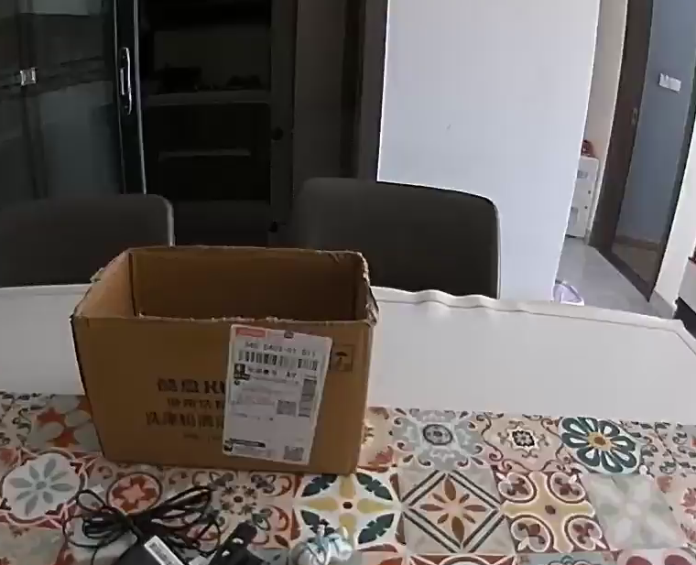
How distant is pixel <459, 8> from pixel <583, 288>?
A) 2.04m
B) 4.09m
A
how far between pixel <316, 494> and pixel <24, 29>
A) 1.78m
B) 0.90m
A
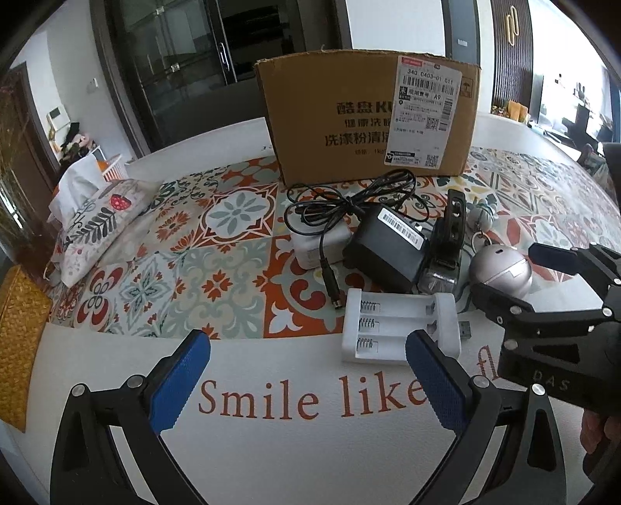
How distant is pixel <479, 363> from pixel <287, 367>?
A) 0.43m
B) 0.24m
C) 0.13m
C
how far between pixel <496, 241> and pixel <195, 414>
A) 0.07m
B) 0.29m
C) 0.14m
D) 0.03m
B
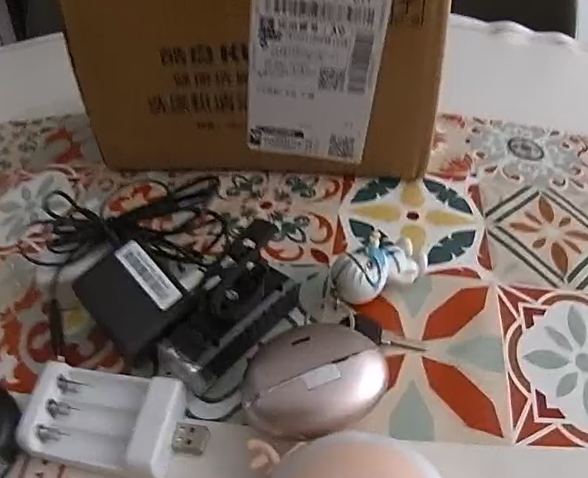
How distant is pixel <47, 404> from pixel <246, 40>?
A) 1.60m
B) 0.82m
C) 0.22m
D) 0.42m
C
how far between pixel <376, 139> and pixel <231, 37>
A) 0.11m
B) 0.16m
A
